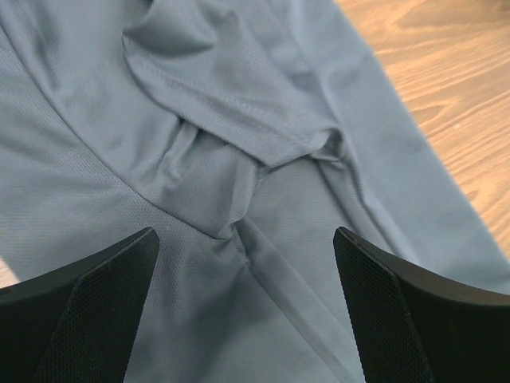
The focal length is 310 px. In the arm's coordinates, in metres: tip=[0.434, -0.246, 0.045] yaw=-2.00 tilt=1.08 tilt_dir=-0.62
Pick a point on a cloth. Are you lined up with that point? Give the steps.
Cloth: at (241, 128)
Spot straight below the gripper: (230, 236)
Gap right in the picture ≈ 0.004 m
Gap up in the picture ≈ 0.061 m
Picture right, in the arm's axes = (cos(yaw), sin(yaw)) = (cos(-2.00), sin(-2.00)) = (-0.416, -0.909)
Picture up, in the arm's axes = (-sin(yaw), cos(yaw)) = (0.909, -0.416)
Move = gap right * picture right + gap up * picture up = 0.004 * (-0.416, -0.909) + 0.061 * (0.909, -0.416) = (0.054, -0.029) m
Target = tip + move = (0.434, -0.246) + (0.054, -0.029) = (0.488, -0.275) m
Distance to move = sqrt(0.054^2 + (-0.029)^2) = 0.061 m
Lined up (within 0.02 m)? 0.061 >= 0.02, so no
